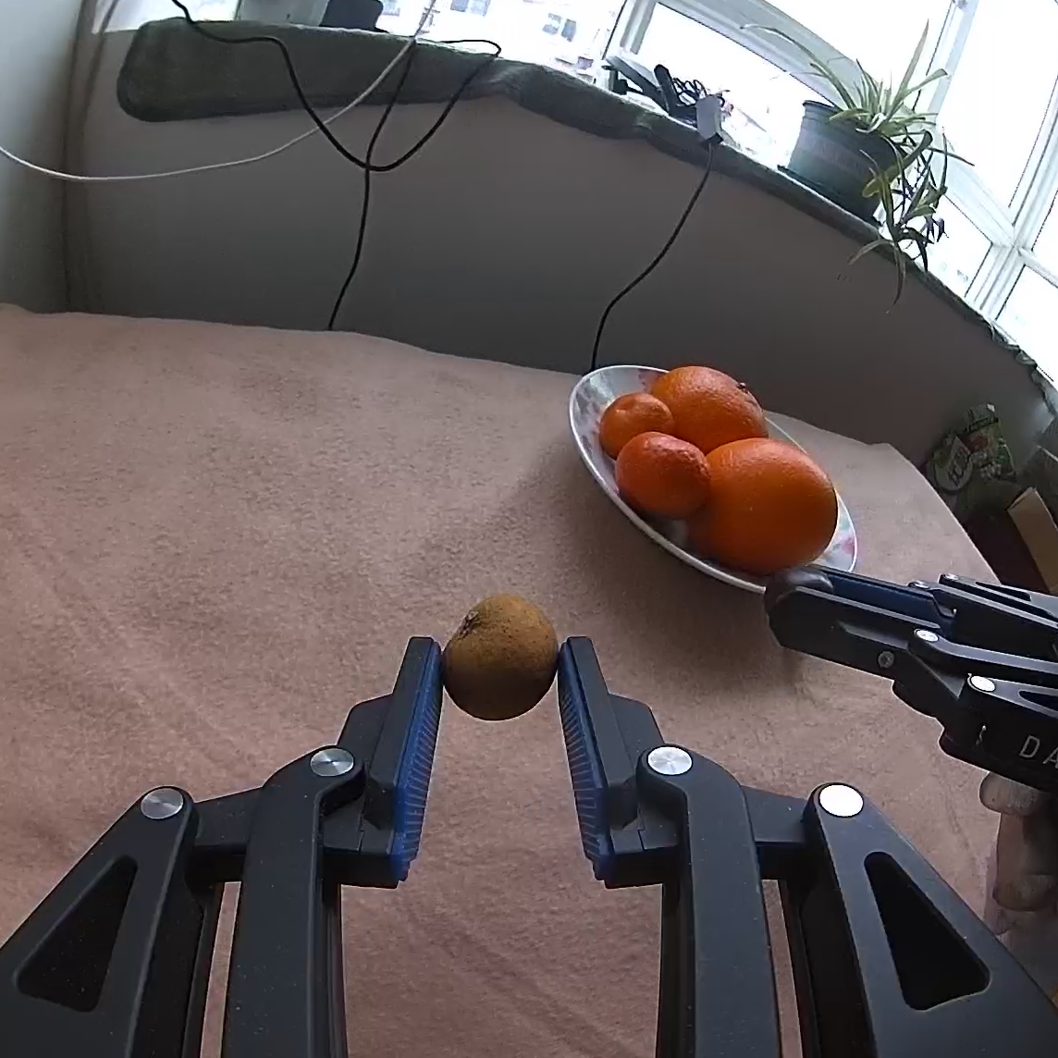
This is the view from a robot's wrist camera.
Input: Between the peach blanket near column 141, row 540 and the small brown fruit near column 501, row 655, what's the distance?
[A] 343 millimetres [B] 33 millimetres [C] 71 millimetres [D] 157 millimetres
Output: [D]
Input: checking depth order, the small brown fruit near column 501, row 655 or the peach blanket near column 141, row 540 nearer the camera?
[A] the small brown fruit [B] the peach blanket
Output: [A]
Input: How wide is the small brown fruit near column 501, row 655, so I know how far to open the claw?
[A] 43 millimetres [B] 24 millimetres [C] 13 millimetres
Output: [B]
